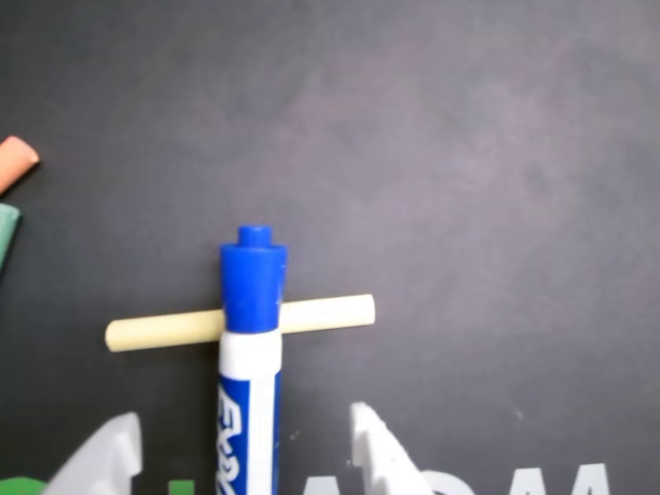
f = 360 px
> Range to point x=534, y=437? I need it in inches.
Roughly 4.9 inches.
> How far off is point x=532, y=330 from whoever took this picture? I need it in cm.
Roughly 12.3 centimetres.
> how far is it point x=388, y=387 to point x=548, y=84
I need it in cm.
Roughly 11.6 centimetres.
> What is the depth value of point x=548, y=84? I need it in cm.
Roughly 12.1 centimetres.
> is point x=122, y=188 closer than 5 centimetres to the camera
No.
